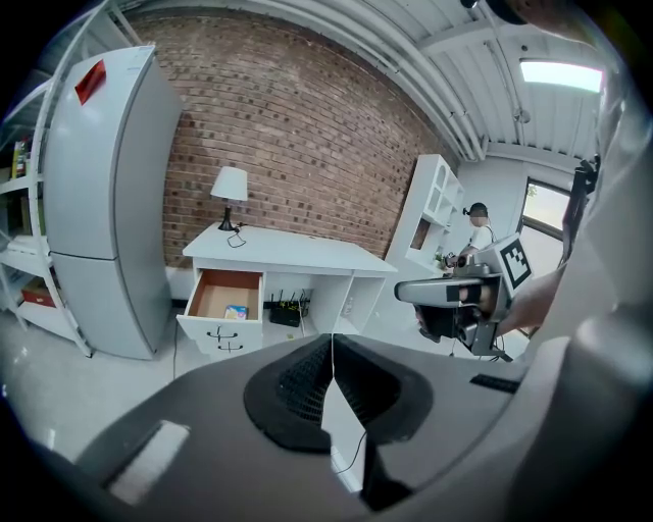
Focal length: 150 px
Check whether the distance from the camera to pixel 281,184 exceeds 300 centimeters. no
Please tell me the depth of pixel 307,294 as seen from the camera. around 144.6 centimeters
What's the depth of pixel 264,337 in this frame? around 105.5 centimeters
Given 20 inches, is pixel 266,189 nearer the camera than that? no
